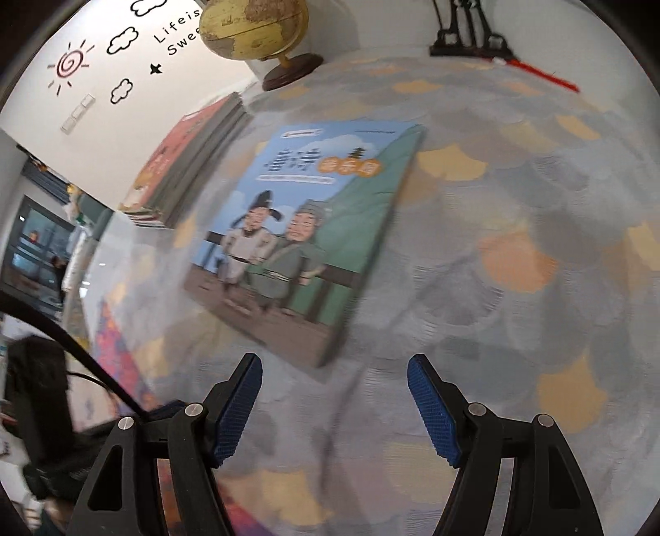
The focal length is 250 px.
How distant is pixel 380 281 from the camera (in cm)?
14.4

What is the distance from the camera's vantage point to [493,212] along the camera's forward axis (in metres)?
0.130

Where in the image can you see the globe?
[263,33]

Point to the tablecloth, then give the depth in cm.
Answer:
[515, 230], 12.2 cm

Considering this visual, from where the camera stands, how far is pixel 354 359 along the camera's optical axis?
135 mm

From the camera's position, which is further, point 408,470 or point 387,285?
point 387,285

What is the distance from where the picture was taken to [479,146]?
0.148 meters

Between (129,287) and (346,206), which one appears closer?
(346,206)

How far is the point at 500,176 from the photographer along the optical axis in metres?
0.135

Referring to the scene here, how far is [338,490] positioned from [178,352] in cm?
16.7

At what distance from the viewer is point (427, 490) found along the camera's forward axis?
0.095 meters

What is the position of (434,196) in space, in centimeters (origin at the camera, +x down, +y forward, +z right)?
(-6.3, 14.9, 6.7)

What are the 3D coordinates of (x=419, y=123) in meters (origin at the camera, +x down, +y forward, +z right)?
(-0.147, 0.177, 0.076)

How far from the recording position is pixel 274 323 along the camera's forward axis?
16.0 cm

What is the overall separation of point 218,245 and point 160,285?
94mm

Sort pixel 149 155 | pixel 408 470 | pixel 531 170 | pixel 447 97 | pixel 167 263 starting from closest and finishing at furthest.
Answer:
pixel 408 470 → pixel 531 170 → pixel 447 97 → pixel 167 263 → pixel 149 155

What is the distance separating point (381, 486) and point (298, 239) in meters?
0.165

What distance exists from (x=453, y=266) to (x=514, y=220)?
0.054 meters

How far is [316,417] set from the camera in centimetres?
13.0

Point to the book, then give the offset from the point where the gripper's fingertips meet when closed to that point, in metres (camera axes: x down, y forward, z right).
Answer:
[301, 239], offset (-0.073, 0.046, -0.023)
